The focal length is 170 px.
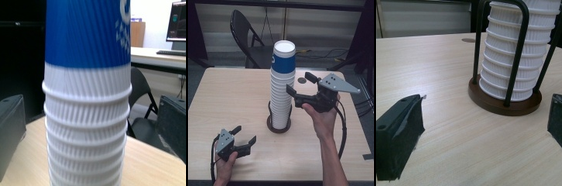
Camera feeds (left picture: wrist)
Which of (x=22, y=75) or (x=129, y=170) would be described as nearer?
(x=129, y=170)

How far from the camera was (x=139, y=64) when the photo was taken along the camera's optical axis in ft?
4.18

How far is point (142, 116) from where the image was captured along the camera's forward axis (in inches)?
66.16

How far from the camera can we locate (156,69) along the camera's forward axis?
1208mm

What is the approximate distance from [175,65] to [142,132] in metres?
0.55

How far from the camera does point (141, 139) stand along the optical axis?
970 millimetres

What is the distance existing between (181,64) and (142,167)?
40.08 inches

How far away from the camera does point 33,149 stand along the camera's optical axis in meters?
0.50

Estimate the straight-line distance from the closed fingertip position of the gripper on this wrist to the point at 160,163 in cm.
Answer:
45.1

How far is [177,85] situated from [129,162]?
1.23 metres

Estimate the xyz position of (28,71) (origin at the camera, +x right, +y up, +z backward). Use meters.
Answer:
(-0.556, 0.183, -1.396)

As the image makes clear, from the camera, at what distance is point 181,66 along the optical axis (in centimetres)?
116.4

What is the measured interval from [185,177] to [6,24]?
132.1cm

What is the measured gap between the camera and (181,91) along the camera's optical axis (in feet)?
4.95

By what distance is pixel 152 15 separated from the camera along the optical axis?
110.22 inches

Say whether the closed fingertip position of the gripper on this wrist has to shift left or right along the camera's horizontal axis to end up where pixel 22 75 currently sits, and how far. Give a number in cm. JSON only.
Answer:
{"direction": "left", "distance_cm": 58.7}

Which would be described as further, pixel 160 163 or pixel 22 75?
pixel 22 75

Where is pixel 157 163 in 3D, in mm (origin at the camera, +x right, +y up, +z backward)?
(174, -193, -477)

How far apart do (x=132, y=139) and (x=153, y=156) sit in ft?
0.27

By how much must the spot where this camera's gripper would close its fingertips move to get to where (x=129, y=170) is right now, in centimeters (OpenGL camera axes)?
(9.7, -19.6, -33.5)

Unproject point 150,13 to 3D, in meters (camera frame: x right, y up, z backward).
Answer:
(0.919, 1.279, -2.802)

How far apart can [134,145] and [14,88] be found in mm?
1121

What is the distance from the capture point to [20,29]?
4.125ft
